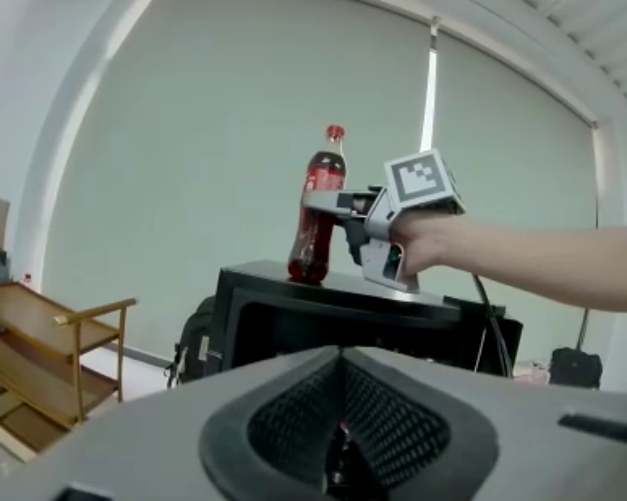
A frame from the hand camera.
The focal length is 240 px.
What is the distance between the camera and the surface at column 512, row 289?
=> 1165 mm.
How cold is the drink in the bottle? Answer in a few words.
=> Can't tell from the photo.
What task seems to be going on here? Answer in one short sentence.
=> Someone is using a hand-held gripper to grasp or place a bottle of dark drink on a black surface.
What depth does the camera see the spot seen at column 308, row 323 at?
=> 623 mm.
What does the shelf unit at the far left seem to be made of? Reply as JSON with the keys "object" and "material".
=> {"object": "shelf unit", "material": "wood"}
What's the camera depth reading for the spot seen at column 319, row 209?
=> 325 mm.
